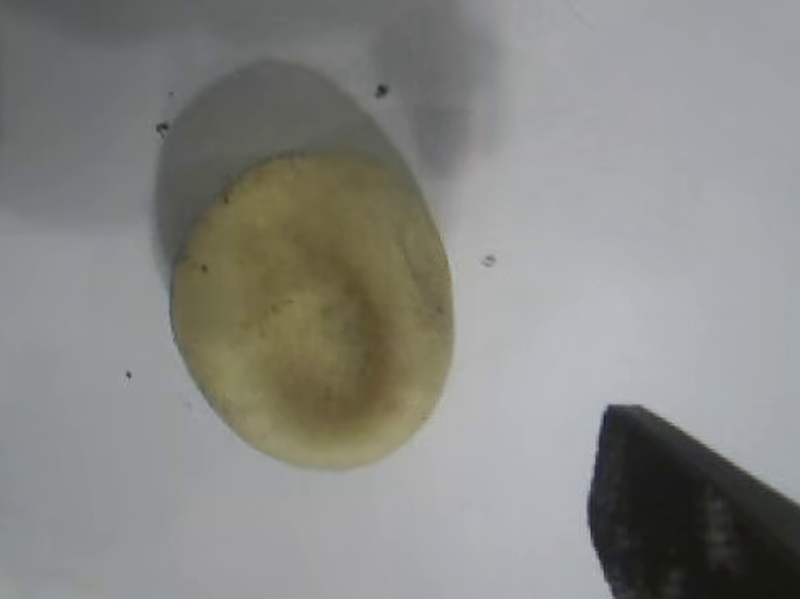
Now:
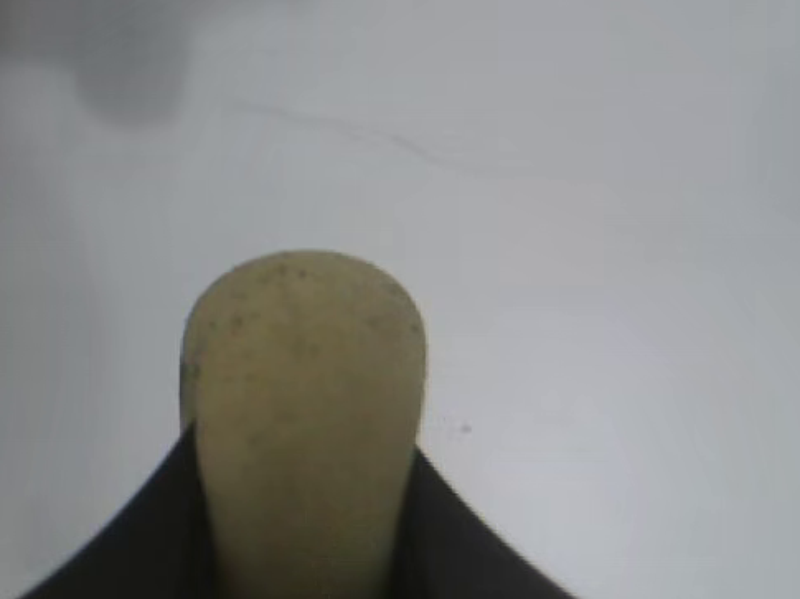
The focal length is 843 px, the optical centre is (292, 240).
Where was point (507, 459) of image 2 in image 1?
[532, 301]
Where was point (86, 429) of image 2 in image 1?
out of view
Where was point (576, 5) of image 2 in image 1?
out of view
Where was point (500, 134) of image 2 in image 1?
out of view
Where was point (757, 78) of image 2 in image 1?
out of view
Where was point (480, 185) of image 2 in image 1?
out of view
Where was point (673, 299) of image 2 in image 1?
out of view
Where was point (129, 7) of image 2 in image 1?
out of view
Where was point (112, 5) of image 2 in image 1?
out of view
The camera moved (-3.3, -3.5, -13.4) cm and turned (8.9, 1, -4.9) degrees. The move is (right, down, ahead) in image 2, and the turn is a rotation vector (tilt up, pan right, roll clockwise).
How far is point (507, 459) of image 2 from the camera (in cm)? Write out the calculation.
In image 1: (532, 301)
Lens distortion: small
Without the rotation = (532, 301) rotated by (-8.9, -1, 4.9) degrees = (510, 455)
Disparity in y = 455 - 459 = -4 px, too small to triangulate
Depth ≈ 32.7 cm
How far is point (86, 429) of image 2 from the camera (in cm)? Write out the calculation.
In image 1: out of view, so can't triangulate
Depth ≈ 33.2 cm
